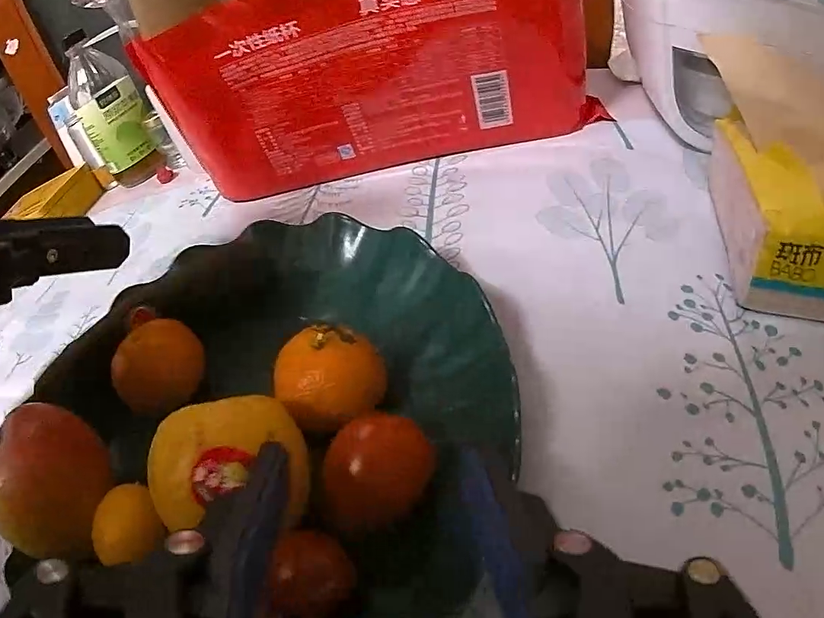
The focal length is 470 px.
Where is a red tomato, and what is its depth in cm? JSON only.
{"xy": [378, 470], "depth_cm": 13.4}
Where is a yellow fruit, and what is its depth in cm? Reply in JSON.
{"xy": [221, 456], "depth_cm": 12.1}
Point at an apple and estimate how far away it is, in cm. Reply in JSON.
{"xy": [44, 478], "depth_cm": 13.6}
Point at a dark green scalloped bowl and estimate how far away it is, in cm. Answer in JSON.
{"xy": [436, 295], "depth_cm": 18.7}
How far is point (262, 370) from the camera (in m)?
0.204
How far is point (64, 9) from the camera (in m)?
0.397
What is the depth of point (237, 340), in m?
0.222
